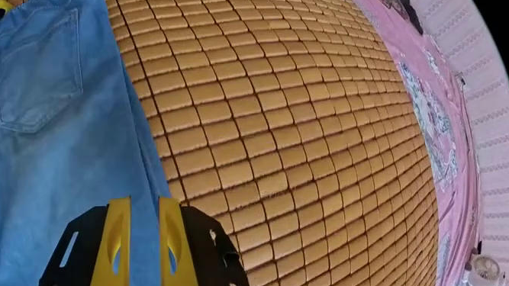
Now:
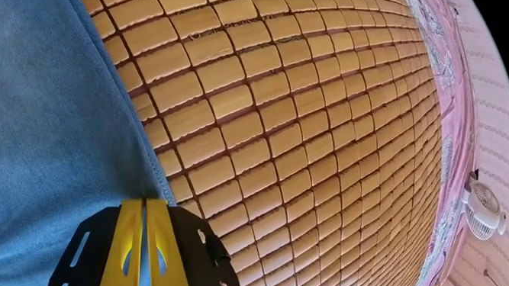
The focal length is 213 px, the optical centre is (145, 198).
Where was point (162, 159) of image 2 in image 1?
hidden
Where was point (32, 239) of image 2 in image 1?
out of view
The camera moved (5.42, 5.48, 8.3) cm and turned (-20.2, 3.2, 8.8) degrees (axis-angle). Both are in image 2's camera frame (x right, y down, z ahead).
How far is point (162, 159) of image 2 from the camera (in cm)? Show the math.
Match in image 1: hidden, so can't triangulate
Depth by eye ~ 18.9 cm
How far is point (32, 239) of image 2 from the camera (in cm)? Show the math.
Match in image 1: out of view, so can't triangulate
Depth by eye ~ 19.3 cm
